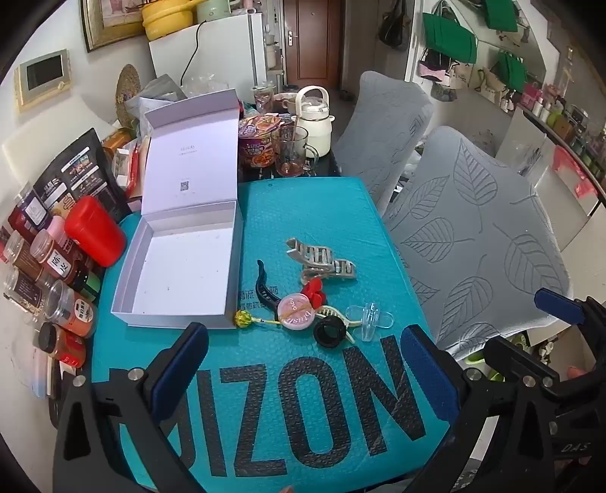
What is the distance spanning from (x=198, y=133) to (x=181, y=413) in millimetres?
524

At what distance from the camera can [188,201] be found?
1.332 feet

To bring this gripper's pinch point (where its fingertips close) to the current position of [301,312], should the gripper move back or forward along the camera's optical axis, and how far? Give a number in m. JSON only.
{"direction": "forward", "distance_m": 0.189}

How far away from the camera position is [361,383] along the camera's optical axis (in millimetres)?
288

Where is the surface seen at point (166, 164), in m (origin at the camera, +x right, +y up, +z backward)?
(-0.289, 0.198, -0.408)

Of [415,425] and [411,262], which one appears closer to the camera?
[415,425]

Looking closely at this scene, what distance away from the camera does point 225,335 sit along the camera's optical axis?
1.084 ft

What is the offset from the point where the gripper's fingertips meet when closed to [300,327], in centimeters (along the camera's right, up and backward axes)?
(-0.2, -6.2, -17.8)

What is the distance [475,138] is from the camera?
4.247 feet

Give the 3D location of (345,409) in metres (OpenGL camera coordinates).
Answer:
(0.061, -0.211, -0.267)

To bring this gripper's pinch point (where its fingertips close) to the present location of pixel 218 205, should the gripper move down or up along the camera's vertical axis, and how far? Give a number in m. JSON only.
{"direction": "up", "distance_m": 0.131}

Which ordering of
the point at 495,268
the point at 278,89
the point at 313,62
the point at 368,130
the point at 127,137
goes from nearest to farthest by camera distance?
1. the point at 495,268
2. the point at 127,137
3. the point at 368,130
4. the point at 278,89
5. the point at 313,62

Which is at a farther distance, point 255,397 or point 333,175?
point 333,175

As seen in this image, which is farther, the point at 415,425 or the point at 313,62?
the point at 313,62

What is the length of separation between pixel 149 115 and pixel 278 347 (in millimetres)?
553

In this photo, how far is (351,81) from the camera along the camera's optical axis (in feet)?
8.86

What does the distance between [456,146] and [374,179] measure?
0.36m

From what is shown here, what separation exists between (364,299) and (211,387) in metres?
0.28

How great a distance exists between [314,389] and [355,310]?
135mm

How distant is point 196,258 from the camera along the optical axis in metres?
0.41

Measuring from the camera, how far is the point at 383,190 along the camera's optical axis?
2.299 ft

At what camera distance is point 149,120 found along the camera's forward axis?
0.39 metres

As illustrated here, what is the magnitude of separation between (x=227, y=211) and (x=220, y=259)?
9.7 centimetres

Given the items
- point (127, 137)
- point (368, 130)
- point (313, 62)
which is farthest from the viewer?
point (313, 62)

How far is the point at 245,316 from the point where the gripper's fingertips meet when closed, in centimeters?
21.9

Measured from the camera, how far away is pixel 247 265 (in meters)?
0.40

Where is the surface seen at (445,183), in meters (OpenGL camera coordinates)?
(0.299, 0.151, -0.398)
